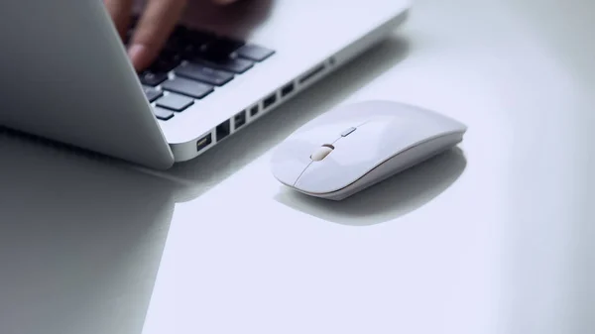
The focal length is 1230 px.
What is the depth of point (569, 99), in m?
0.701
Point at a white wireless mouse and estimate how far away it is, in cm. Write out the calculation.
Pixel: (360, 148)
Endpoints: (273, 169), (463, 124)
Apparent size = sqrt((463 - 273)^2 + (169 - 124)^2) = 195 px
Actual size: about 9.8 cm
Depth = focal length * actual size / apparent size = 1230 * 9.8 / 195 = 61.8 cm
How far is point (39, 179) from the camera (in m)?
0.642
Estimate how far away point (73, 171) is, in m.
0.646
